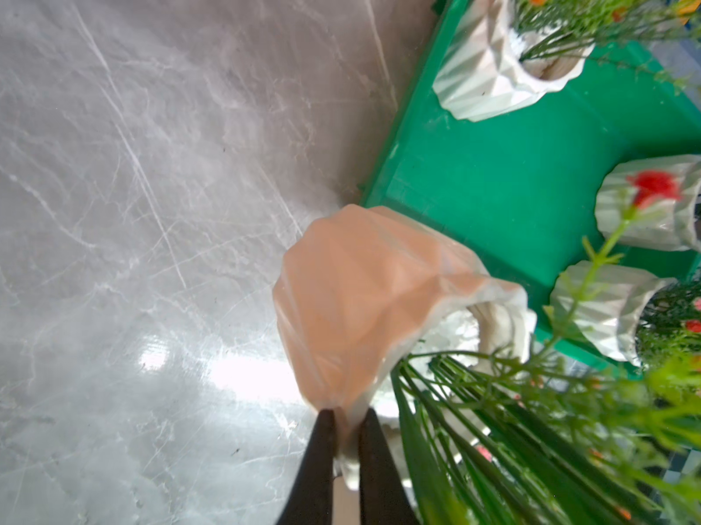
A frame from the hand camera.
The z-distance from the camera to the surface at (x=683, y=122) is 28.1 cm.
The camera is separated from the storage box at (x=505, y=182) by 30.2 cm.
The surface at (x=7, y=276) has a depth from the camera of 20.4 cm.
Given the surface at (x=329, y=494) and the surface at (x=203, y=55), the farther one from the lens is the surface at (x=203, y=55).
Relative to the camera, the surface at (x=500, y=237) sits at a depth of 31.2 cm.
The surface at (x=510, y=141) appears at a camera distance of 29.5 cm.
